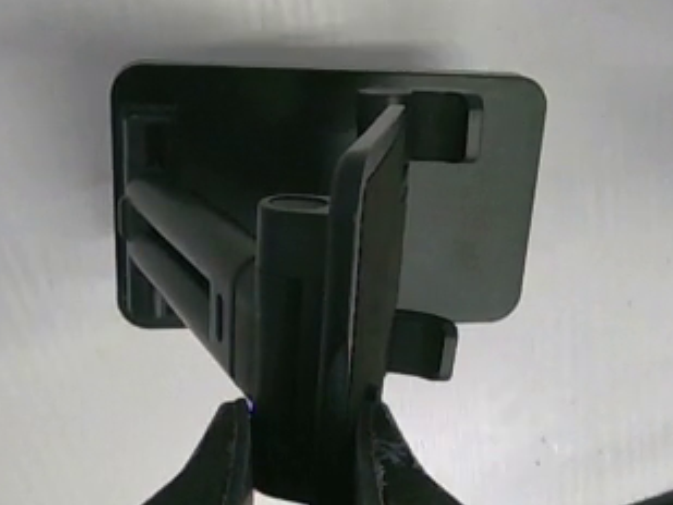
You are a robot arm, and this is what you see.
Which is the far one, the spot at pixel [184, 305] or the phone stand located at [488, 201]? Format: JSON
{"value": "phone stand located at [488, 201]"}
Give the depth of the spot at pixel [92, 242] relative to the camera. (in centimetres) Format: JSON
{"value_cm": 26.1}
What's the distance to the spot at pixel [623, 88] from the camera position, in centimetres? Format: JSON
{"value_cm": 29.3}
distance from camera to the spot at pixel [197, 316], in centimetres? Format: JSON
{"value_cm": 16.5}
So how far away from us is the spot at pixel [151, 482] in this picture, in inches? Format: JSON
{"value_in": 11.7}
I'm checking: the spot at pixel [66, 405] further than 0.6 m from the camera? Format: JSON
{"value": false}
